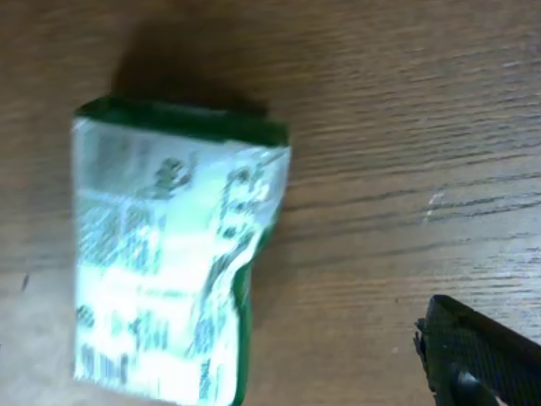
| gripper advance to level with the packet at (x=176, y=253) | 2.4 cm |
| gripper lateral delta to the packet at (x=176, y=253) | 0.8 cm to the left |
